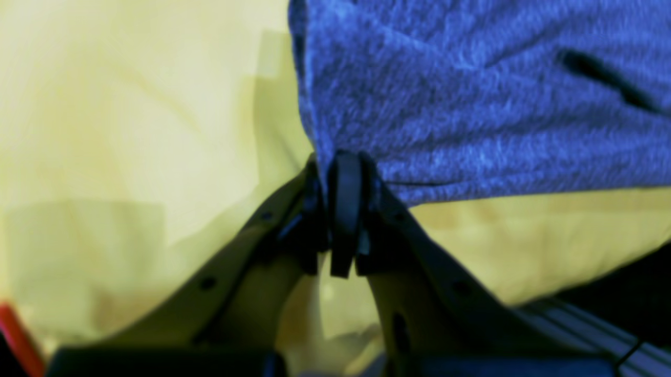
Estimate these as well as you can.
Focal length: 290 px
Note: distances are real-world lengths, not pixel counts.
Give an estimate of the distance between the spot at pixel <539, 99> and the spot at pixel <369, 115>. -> 8.9 centimetres
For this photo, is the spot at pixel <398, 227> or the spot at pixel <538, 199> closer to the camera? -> the spot at pixel <398, 227>
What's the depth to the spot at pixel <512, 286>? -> 17.2 centimetres
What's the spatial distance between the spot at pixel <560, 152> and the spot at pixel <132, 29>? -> 19.8 centimetres
